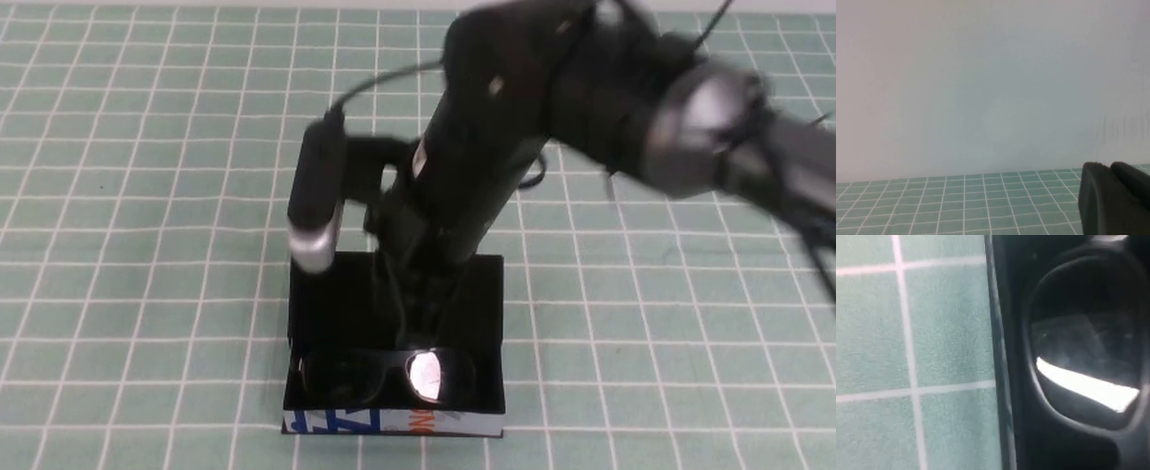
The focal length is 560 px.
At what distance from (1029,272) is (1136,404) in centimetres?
5.6

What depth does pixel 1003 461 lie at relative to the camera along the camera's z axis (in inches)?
8.74

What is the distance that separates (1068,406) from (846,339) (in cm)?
9.0

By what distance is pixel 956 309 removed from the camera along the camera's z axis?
0.717 ft

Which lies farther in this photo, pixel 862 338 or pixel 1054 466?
pixel 862 338

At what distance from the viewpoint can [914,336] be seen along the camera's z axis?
21.9cm

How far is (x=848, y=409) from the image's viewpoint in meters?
0.221

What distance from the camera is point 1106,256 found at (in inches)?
7.06

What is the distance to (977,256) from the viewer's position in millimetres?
217

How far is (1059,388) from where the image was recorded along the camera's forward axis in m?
0.186

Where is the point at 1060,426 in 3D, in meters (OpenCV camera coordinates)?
(0.023, 0.025, 0.188)

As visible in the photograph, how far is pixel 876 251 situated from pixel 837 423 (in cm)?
6.8

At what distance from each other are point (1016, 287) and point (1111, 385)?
0.147 feet

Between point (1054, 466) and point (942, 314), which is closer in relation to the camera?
point (1054, 466)

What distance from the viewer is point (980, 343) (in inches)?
8.64

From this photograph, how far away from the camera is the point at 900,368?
0.220 meters

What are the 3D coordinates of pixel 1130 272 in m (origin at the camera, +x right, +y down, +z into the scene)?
(0.044, -0.025, 0.181)

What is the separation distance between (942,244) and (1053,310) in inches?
2.29

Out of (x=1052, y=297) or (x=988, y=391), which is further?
(x=988, y=391)

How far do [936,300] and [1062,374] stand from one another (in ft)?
0.203

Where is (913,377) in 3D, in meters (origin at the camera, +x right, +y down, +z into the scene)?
(-0.031, 0.010, 0.220)
